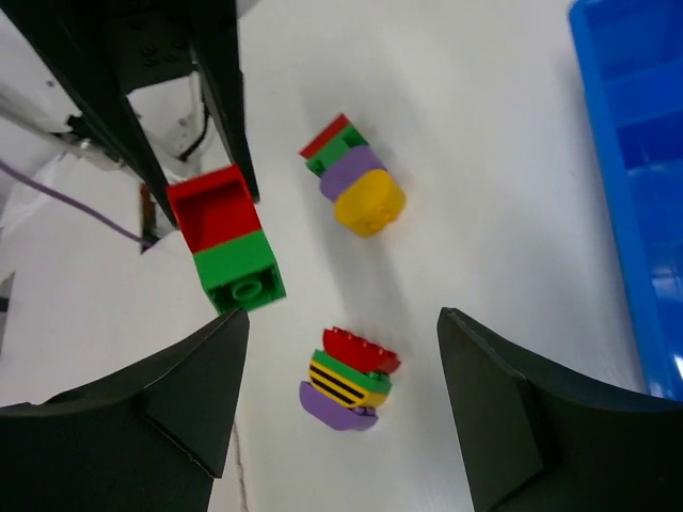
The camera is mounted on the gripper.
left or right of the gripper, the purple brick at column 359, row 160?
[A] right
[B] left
A
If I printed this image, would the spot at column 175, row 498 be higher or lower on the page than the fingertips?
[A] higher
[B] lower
B
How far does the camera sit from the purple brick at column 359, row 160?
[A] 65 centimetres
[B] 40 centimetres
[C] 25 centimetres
B
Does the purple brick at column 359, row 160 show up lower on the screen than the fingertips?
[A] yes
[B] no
B
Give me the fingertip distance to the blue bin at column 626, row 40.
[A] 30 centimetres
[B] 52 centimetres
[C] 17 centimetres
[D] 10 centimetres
A
